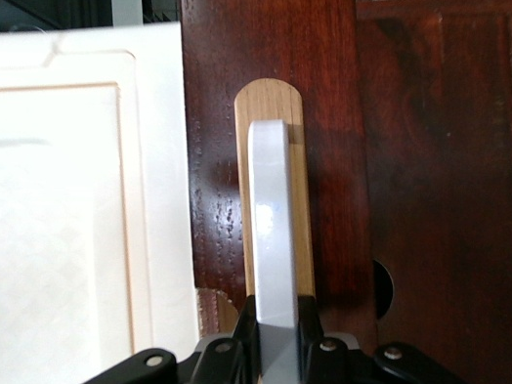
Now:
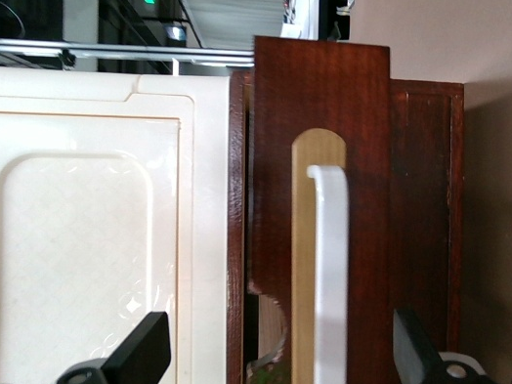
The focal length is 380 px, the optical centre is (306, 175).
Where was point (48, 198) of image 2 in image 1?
out of view
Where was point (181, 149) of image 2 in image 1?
[123, 125]
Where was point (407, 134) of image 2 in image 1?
[445, 75]
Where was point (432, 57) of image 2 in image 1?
out of view
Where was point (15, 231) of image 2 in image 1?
out of view
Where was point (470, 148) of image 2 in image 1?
out of view
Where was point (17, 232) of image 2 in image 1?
out of view
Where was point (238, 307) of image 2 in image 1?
hidden
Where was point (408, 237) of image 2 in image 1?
[458, 229]
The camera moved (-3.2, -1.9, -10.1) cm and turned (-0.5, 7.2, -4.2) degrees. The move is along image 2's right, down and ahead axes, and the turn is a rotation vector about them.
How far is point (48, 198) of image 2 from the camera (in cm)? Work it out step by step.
Same point in image 1: out of view, so can't triangulate
Estimated depth ≈ 29.9 cm
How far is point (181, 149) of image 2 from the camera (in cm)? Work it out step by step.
Same point in image 1: (123, 125)
Lens distortion: small
Corrected for the turn = (123, 125) rotated by (0.5, -7.2, 4.2) degrees = (65, 102)
Disparity in x = 65 - 181 = -116 px
Pixels from centre = 65 - 306 = -241 px
Depth = (focal length · move right - pixels from centre · move ahead) / disparity = (380 · (-3.2) - (-241) · (-10.1)) / (-116) = (-1216 - 2434.1) / (-116) = -3650.1 / (-116) = 31.5 cm
